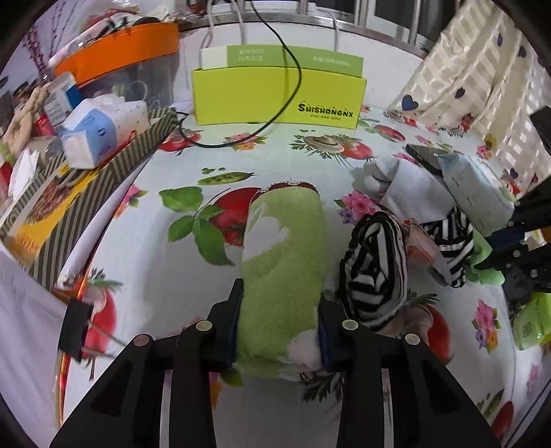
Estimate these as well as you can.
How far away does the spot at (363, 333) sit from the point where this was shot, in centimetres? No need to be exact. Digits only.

7

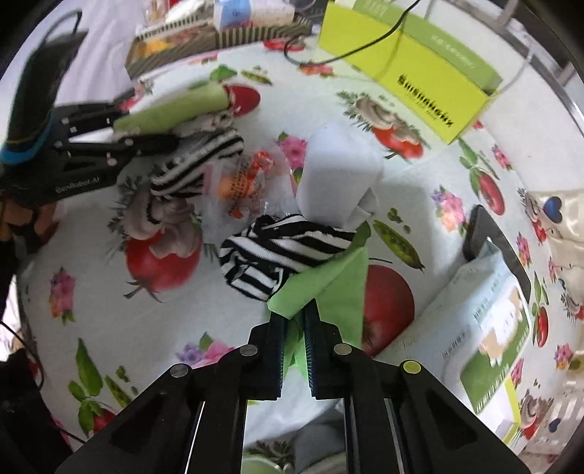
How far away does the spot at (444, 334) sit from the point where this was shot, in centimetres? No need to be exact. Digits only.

9

